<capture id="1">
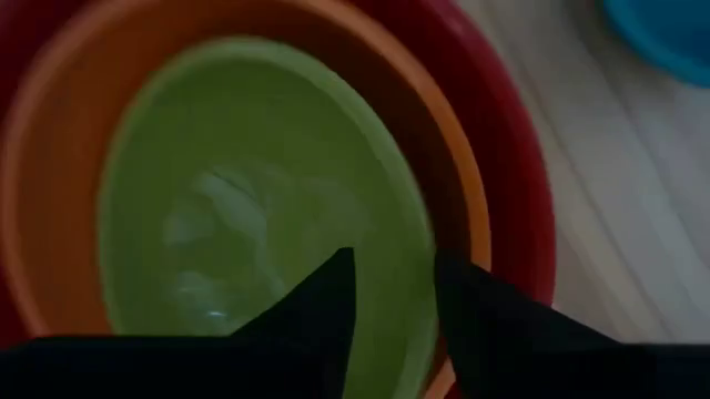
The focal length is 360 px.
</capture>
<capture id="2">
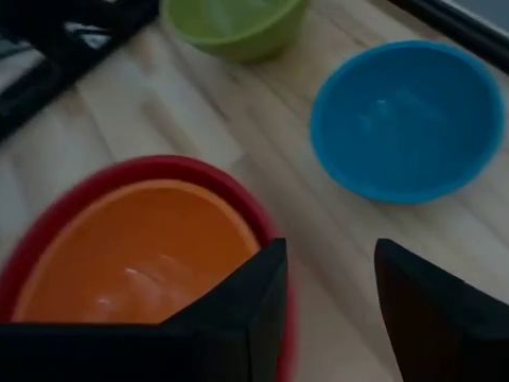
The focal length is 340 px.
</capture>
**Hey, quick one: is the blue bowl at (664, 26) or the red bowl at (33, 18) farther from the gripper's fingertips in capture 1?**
blue bowl

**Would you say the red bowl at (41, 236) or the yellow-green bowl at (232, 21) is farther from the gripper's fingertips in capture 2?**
yellow-green bowl

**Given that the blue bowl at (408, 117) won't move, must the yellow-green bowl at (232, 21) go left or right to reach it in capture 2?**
right

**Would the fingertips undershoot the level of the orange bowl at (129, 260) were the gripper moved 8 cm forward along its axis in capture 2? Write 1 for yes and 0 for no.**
1

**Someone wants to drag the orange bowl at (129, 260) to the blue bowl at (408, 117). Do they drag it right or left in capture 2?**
right

